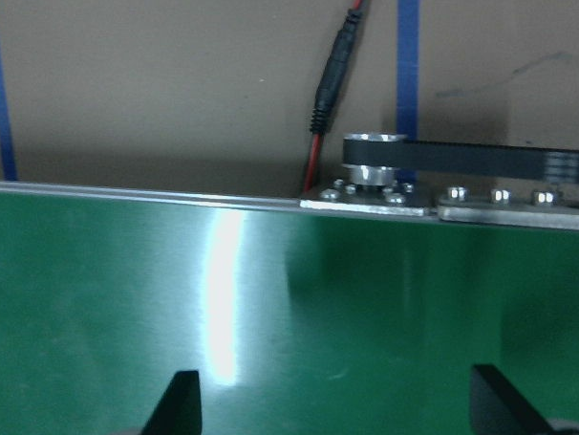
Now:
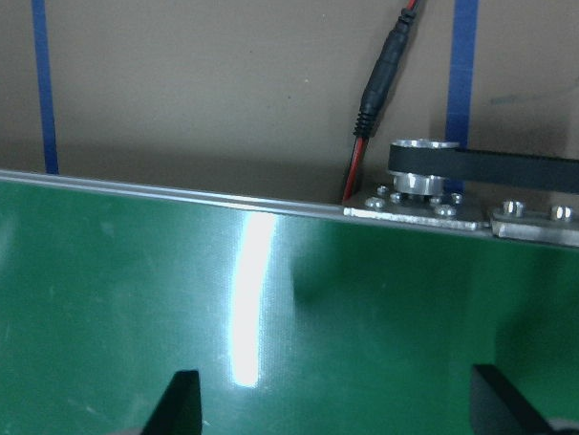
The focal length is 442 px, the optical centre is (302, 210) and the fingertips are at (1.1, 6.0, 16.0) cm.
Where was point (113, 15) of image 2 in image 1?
[67, 21]
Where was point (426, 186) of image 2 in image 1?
[379, 177]
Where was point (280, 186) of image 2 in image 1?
[240, 183]
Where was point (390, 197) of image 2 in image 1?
[345, 189]
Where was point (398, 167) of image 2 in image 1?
[352, 160]
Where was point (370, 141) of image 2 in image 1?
[326, 137]
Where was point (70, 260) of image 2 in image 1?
[37, 267]
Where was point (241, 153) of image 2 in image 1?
[201, 153]
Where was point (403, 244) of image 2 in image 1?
[358, 232]
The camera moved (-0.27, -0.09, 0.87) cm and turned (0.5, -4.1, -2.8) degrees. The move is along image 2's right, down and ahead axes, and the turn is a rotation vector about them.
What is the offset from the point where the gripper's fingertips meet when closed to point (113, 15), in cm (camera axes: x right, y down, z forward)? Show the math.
Same point in image 1: (67, 21)
Lens distortion: small
Without the rotation = (67, 21) rotated by (-0.5, 4.1, 2.8) degrees = (116, 22)
Disparity in y = 22 - 15 = 7 px, too small to triangulate
Depth by eye ≈ 25.0 cm
Right of the camera = (x - centre x) * depth / focal length = (113 - 302) * 25.0 / 442 = -10.7 cm
Down from the camera = (y - centre y) * depth / focal length = (15 - 210) * 25.0 / 442 = -11.0 cm
From the fingertips = (right, down, depth) - fingertips = (-10.7, -11.0, 25.0) - (1.1, 6.0, 16.0) = (-11.8, -17.0, 9.0) cm
Between the fingers? no
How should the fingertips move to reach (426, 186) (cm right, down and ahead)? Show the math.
Same point in image 1: (379, 177)
Lens distortion: small
Without the rotation = (379, 177) rotated by (-0.5, 4.1, 2.8) degrees = (413, 185)
Disparity in x = 413 - 426 = -13 px
Pixels from centre = 413 - 302 = 111 px
Depth = (focal length * move right - pixels from centre * move ahead) / disparity = (442 * (-0.27) - 111 * 0.87) / (-13) = (-119.34 - 96.57) / (-13) = -215.91 / (-13) = 16.6 cm
Right of the camera = (x - centre x) * depth / focal length = (426 - 302) * 16.6 / 442 = 4.7 cm
Down from the camera = (y - centre y) * depth / focal length = (186 - 210) * 16.6 / 442 = -0.9 cm
From the fingertips = (right, down, depth) - fingertips = (4.7, -0.9, 16.6) - (1.1, 6.0, 16.0) = (3.6, -6.9, 0.6) cm
Between the fingers? no
